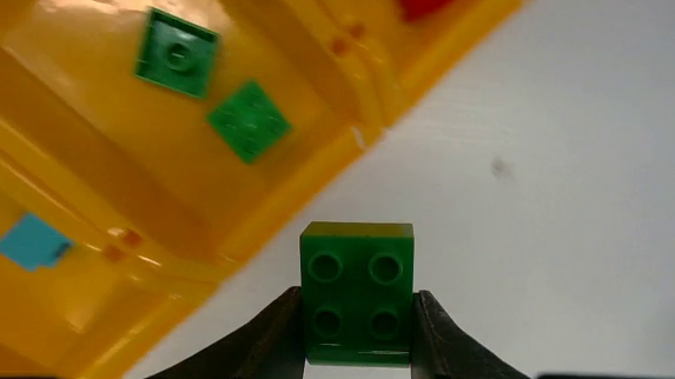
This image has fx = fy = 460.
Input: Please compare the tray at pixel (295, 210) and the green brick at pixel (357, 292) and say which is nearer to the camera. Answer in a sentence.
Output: Of the green brick at pixel (357, 292) and the tray at pixel (295, 210), the one nearer the lens is the green brick.
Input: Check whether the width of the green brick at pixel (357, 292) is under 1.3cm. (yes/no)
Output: No.
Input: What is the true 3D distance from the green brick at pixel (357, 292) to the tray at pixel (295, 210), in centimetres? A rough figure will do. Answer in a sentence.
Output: The tray at pixel (295, 210) lies at a distance from the green brick at pixel (357, 292) of about 12cm.
